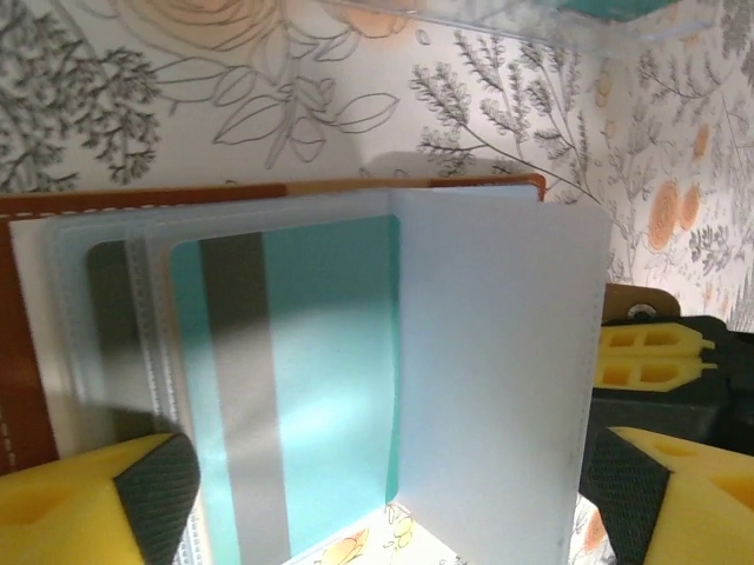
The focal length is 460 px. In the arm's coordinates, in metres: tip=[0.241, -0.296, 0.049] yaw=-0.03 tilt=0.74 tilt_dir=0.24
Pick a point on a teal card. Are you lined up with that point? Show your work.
Teal card: at (331, 377)
Going straight down, the gripper lands at: (316, 400)
Offset right in the picture ≈ 0.005 m
Offset up in the picture ≈ 0.004 m
Picture right, in the arm's axes = (cos(yaw), sin(yaw)) = (cos(-0.03), sin(-0.03)) = (1.000, -0.030)
Picture up, in the arm's axes = (-sin(yaw), cos(yaw)) = (0.030, 1.000)
Move = offset right × picture right + offset up × picture up = 0.005 × (1.000, -0.030) + 0.004 × (0.030, 1.000) = (0.005, 0.004) m
Goal = tip + move = (0.241, -0.296) + (0.005, 0.004) = (0.246, -0.292) m
Distance to move = √(0.005² + 0.004²) = 0.006 m
Lined up (within 0.02 m)? 0.006 < 0.02, so yes
